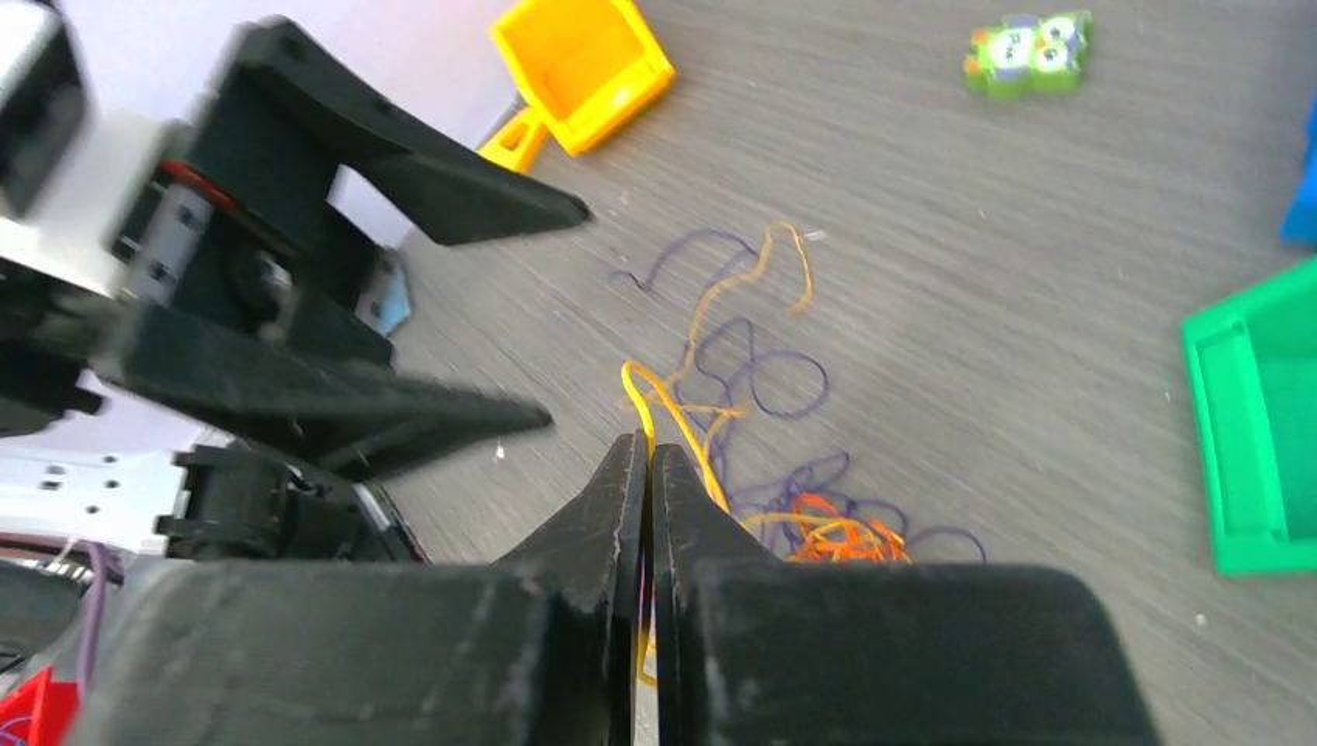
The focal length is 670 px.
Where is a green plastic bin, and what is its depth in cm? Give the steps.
Pixel: (1250, 338)
Opposite edges: (1249, 289), (1249, 572)
Size in pixels = 572 - 289 = 283 px
True size: about 12.2 cm
Depth = focal length * true size / size in pixels = 670 * 12.2 / 283 = 28.9 cm
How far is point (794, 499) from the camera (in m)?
0.41
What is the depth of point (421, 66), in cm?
73.5
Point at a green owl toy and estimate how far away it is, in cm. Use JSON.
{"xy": [1027, 55], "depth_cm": 43.7}
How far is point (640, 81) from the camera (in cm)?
59.1
